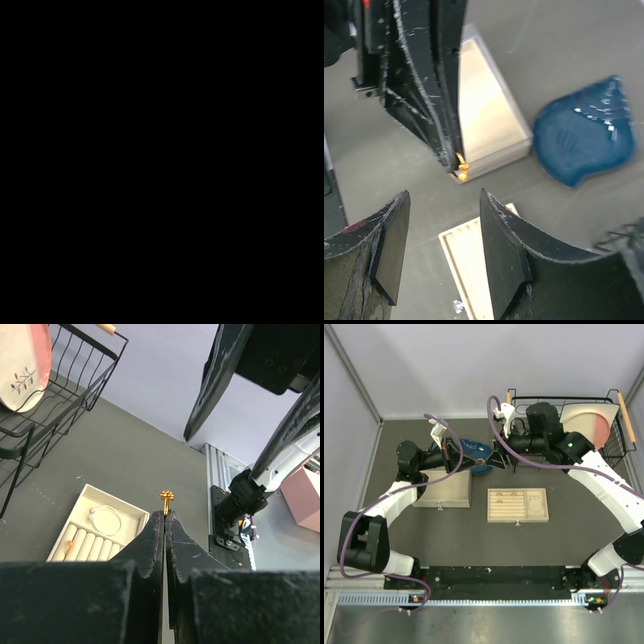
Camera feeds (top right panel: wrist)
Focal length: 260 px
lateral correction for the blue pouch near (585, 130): 24 cm to the right
